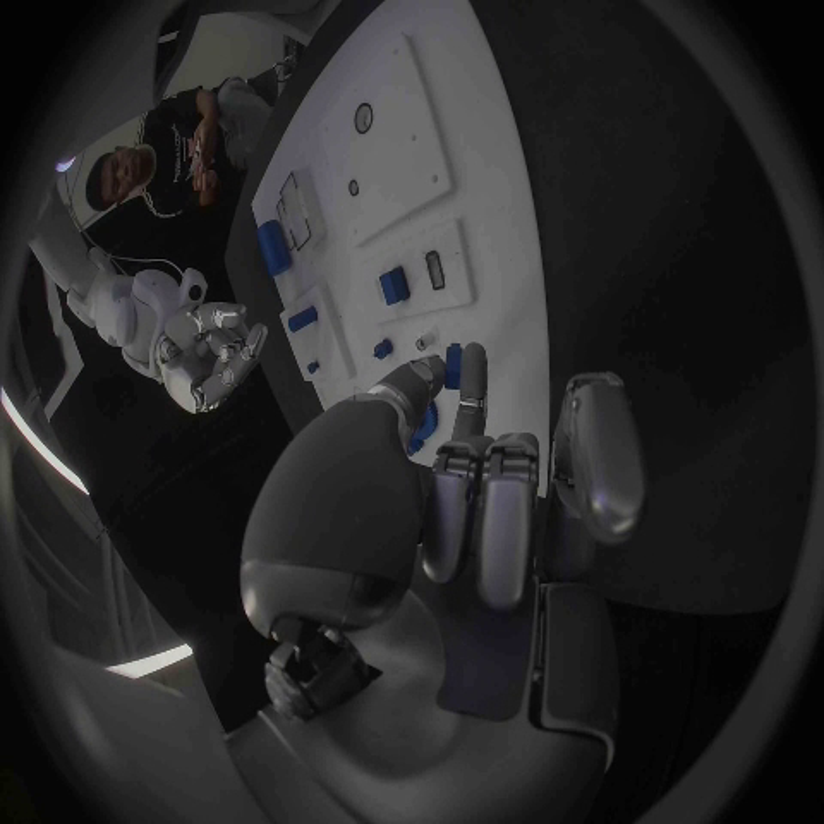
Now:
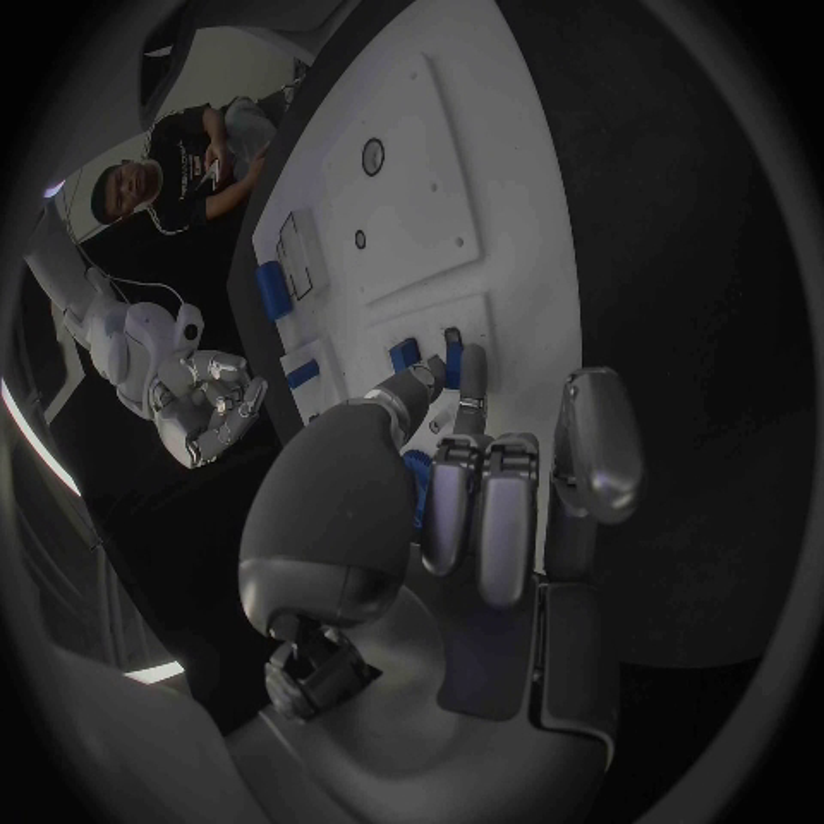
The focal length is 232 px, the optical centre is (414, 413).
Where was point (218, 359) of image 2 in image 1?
[221, 309]
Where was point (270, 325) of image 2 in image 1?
[269, 283]
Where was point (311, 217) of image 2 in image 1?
[309, 175]
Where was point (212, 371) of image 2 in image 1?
[215, 320]
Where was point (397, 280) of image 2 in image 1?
[385, 218]
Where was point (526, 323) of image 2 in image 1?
[493, 242]
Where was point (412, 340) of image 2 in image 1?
[399, 268]
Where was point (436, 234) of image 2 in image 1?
[416, 175]
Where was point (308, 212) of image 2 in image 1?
[306, 170]
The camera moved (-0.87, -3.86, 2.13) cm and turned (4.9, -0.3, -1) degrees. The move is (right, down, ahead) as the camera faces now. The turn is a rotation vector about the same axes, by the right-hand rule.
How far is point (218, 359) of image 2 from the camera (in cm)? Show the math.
Same point in image 1: (221, 309)
Lens distortion: too large to triangulate
Depth ≈ 19.4 cm
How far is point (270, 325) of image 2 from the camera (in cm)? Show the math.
Same point in image 1: (269, 283)
Lens distortion: too large to triangulate
Depth ≈ 35.6 cm
